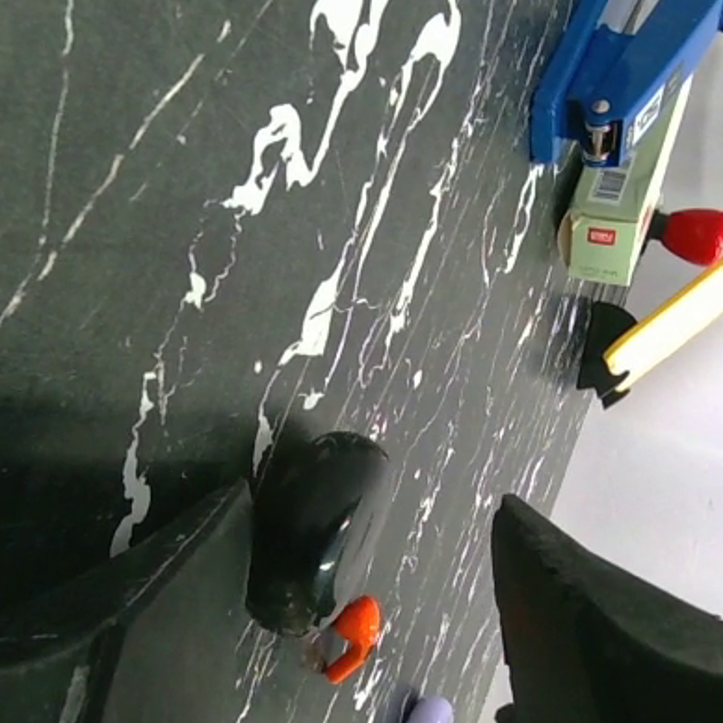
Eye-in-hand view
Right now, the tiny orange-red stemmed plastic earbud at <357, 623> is 9.7 centimeters from the gripper tips.
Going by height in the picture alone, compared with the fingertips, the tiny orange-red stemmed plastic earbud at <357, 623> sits lower.
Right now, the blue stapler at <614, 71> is 19.4 centimeters from the gripper tips.
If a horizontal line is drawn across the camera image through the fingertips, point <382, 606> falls below it.
